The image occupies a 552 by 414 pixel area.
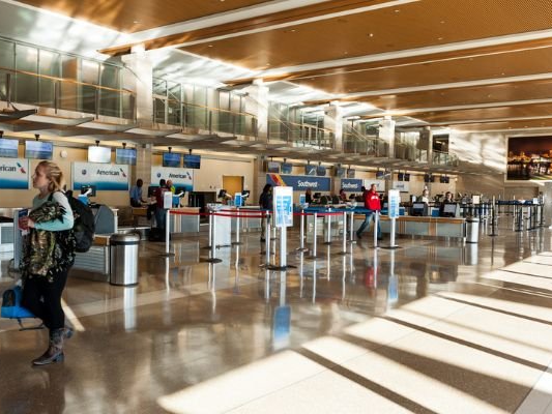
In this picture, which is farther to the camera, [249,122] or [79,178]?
[249,122]

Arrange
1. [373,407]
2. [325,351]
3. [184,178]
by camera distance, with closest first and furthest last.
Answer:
[373,407] → [325,351] → [184,178]

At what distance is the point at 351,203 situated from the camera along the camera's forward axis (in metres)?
23.1

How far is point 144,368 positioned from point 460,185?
5025 cm

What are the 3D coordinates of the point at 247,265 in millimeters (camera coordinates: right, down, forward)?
(-584, 1165, 10484)

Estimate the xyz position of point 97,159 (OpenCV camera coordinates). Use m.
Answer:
(-6.40, -1.69, 18.62)

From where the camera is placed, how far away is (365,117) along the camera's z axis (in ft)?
111

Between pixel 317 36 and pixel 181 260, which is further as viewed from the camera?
pixel 317 36

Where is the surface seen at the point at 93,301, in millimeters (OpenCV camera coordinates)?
(-2380, 1236, 6767)

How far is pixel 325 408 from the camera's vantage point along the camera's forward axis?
3.59 metres

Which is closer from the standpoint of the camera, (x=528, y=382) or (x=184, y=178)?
(x=528, y=382)

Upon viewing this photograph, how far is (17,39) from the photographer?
16750mm

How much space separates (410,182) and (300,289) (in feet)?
120

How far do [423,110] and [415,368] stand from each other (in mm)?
29043

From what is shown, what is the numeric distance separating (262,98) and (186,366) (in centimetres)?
1989

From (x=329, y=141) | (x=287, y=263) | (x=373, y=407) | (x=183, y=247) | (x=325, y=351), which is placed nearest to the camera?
(x=373, y=407)

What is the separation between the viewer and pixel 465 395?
393cm

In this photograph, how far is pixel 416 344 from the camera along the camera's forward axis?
207 inches

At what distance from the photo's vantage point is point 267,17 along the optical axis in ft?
45.9

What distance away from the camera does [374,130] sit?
35690mm

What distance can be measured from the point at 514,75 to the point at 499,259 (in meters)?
12.2

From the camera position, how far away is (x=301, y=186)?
28591 mm

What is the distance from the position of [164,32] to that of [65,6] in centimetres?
319
